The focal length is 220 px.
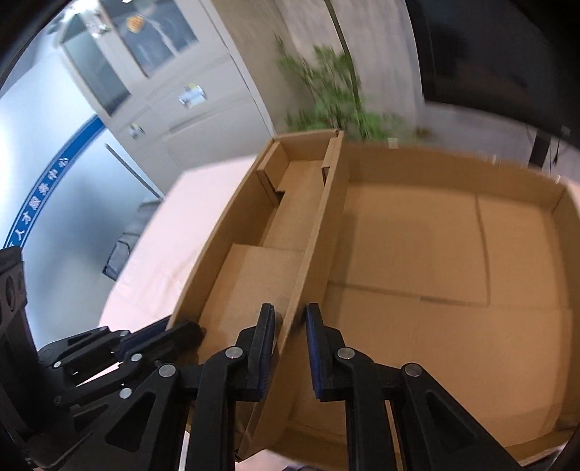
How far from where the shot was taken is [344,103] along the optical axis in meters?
0.639

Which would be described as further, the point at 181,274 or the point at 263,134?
the point at 263,134

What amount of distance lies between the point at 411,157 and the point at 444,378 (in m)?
0.226

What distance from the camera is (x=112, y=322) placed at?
0.348 metres

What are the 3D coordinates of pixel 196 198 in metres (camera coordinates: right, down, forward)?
(-0.211, -0.117, 0.465)

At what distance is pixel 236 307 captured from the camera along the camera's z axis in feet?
0.510

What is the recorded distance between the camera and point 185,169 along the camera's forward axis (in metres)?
0.842

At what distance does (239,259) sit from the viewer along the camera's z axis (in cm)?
17.6

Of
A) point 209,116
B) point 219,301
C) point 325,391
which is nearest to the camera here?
point 325,391

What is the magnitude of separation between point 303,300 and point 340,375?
0.053 metres

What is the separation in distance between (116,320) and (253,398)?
18.24 inches

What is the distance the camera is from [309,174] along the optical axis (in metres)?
0.220

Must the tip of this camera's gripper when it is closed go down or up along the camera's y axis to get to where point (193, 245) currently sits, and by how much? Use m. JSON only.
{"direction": "up", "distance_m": 0.043}

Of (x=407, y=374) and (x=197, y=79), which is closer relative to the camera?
(x=407, y=374)

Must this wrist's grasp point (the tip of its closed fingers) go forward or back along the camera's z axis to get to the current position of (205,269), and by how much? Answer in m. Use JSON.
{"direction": "forward", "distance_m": 0.036}

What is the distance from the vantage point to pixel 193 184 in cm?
51.0

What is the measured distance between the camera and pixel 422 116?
0.667 m

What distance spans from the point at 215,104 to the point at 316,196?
0.571 m

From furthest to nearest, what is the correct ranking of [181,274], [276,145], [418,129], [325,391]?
[418,129] > [181,274] > [276,145] > [325,391]

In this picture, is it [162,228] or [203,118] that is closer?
[162,228]

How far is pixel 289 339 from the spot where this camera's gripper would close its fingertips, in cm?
2.6

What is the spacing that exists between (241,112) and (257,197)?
0.504 meters

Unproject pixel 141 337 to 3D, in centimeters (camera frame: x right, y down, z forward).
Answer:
(-10.8, 6.4, 12.7)

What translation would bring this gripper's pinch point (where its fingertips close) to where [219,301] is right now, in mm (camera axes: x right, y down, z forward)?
(-55, 3, 33)

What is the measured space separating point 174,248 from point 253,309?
31.6 cm

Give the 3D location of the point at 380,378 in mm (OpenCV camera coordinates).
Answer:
(32, 46, 65)

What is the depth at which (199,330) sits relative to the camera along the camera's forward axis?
14.6 centimetres
